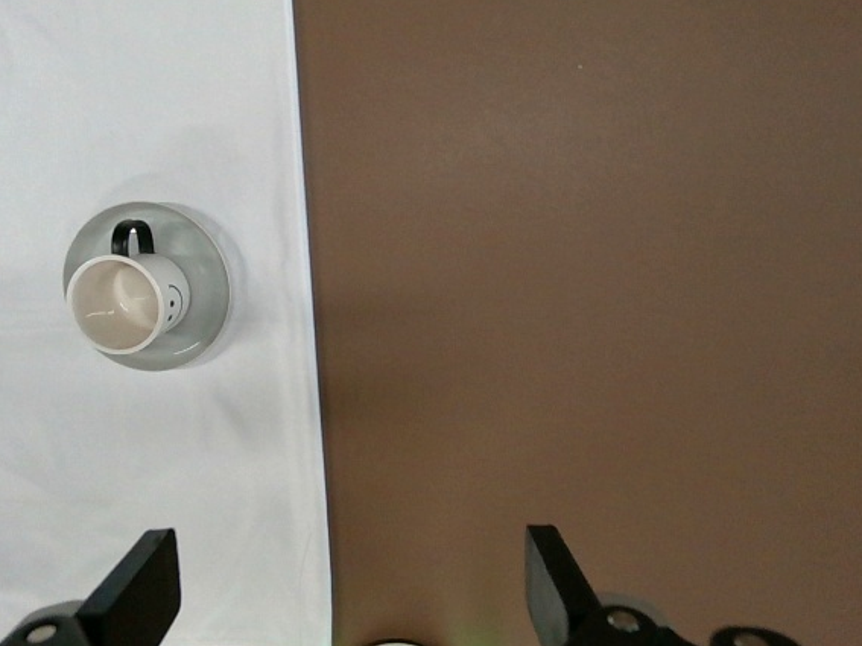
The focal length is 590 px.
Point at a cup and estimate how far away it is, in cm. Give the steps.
Pixel: (125, 298)
Endpoints: (78, 324), (169, 258)
Apparent size = √((169 - 78)² + (324 - 258)²) = 112 px
Real size ≈ 11.0 cm
Depth = focal length × real size / apparent size = 590 × 11.0 / 112 = 57.9 cm
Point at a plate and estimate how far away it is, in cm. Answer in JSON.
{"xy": [183, 240], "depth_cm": 62.7}
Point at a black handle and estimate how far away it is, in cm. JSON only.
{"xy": [129, 225], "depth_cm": 58.7}
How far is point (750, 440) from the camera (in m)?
0.632
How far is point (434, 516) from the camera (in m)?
0.671
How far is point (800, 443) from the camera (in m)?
0.630
